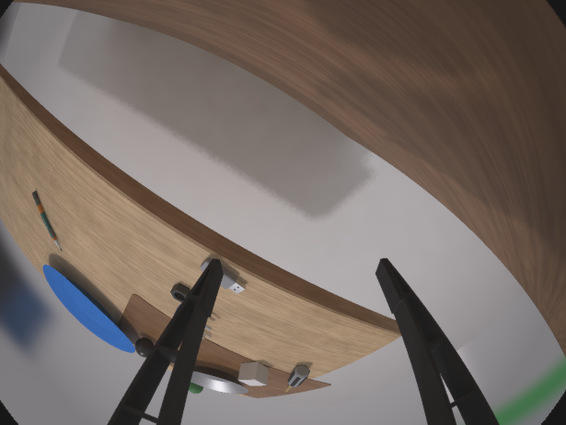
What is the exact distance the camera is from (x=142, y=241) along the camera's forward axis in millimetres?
171

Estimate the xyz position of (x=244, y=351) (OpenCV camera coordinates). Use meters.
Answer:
(-0.056, 0.206, 0.262)

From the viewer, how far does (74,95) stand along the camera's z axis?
83.4cm

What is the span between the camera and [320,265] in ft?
4.53

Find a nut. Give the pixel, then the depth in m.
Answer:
(181, 289), 0.188 m

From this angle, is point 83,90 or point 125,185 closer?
point 125,185

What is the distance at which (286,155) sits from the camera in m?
1.05

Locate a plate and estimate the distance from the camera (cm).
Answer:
(216, 382), 35.7 cm

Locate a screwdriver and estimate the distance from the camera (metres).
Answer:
[297, 376], 0.253 metres

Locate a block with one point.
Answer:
[253, 373]

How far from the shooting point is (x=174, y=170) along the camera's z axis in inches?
43.75

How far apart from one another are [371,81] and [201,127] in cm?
108.5

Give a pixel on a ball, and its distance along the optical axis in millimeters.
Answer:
(144, 347), 262 millimeters

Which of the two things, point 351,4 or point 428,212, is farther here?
point 428,212

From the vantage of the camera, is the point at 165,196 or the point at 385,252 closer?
the point at 165,196

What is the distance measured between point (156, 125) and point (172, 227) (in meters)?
1.15

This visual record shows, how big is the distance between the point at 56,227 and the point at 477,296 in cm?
315.2

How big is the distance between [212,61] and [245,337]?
3.703 ft

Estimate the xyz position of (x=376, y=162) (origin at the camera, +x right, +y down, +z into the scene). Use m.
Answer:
(0.504, -0.264, 1.031)

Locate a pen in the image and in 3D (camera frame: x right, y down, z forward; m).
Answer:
(45, 218), at (-0.358, 0.012, 0.170)

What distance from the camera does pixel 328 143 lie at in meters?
1.00

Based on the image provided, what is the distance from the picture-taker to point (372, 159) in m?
1.02

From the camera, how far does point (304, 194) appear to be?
1143 millimetres
